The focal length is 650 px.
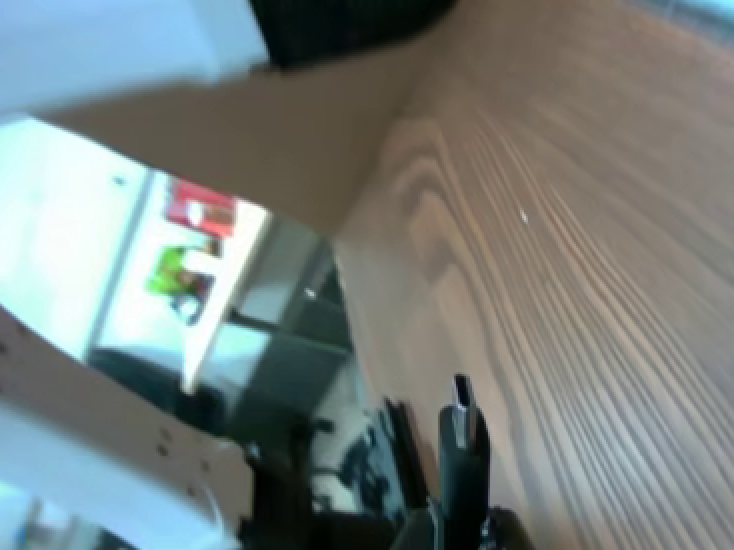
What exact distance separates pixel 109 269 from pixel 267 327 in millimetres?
612

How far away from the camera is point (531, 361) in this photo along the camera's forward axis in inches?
16.57

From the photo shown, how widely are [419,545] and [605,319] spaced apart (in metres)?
0.318

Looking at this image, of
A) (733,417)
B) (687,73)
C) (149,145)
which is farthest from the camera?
(149,145)

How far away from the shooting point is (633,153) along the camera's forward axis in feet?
1.276

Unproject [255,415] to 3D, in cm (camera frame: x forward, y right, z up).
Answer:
(279.5, -45.6, -58.8)

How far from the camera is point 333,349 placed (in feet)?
8.784

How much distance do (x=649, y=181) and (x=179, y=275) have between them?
7.670 feet

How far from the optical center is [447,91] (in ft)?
2.304

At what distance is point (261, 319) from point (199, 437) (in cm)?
220.2

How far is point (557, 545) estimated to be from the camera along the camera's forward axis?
1.140 feet

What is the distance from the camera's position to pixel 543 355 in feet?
1.350

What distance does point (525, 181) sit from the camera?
49.9 cm

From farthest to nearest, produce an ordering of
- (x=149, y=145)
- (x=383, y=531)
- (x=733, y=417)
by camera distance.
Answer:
(x=149, y=145), (x=383, y=531), (x=733, y=417)

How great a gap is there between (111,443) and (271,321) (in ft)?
7.420

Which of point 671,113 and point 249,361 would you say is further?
point 249,361

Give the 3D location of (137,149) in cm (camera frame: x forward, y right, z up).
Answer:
(81.8, -26.5, 14.7)

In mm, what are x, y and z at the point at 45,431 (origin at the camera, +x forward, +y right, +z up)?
(311, -142, -70)

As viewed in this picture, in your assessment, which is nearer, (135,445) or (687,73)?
(135,445)

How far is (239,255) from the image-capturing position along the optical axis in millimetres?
2203

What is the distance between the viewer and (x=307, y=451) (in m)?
2.845

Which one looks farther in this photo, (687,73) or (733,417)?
(687,73)

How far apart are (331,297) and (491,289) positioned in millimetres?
2079
